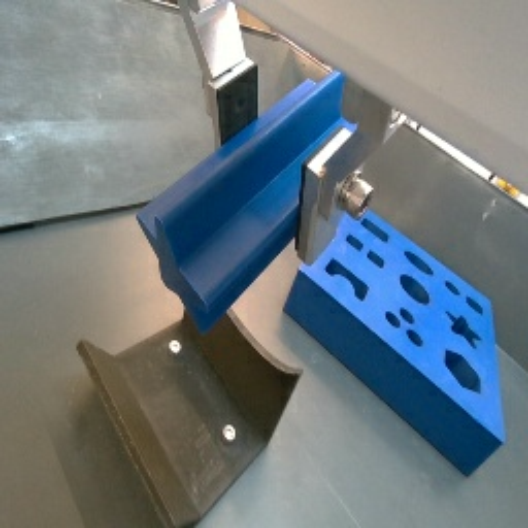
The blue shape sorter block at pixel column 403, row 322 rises 5.1 cm from the work surface.
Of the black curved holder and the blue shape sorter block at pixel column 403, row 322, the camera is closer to the black curved holder.
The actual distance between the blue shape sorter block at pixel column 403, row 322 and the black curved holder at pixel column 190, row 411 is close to 24.3 cm.
